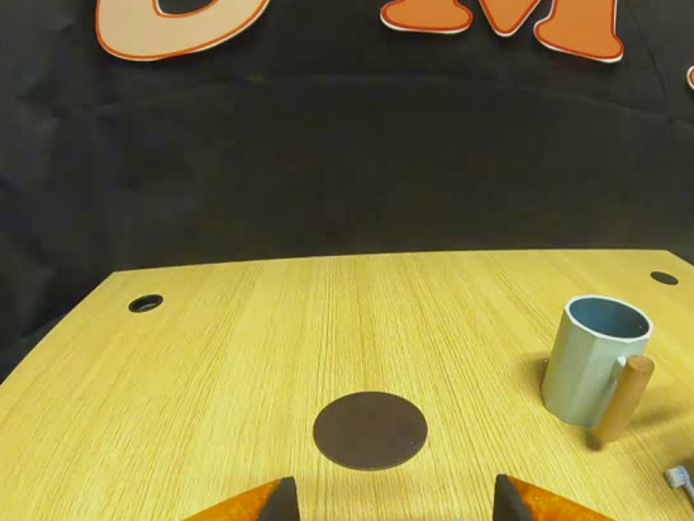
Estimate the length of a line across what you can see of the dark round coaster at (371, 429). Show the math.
Physical size ~ 8.3 cm
Opposite edges: (313, 431), (427, 431)
Size in pixels = 427 - 313 = 114 px
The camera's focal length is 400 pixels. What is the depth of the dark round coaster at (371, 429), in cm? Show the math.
Depth = focal length * physical size / size in pixels = 400 * 8.3 / 114 = 29.1 cm
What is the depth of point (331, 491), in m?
0.234
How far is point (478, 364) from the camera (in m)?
0.351
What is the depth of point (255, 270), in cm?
56.9
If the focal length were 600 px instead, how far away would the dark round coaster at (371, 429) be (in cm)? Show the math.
Depth = focal length * physical size / size in pixels = 600 * 8.3 / 114 = 43.7 cm
